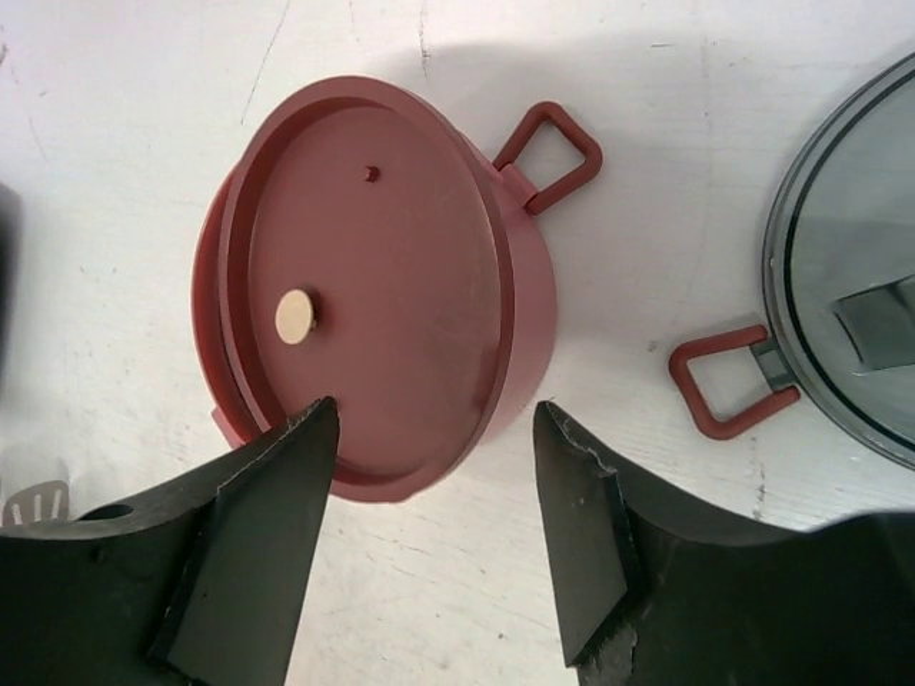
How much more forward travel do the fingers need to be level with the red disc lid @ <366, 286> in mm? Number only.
63

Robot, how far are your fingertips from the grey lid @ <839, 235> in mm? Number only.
142

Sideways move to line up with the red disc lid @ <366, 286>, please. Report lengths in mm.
27 to the left

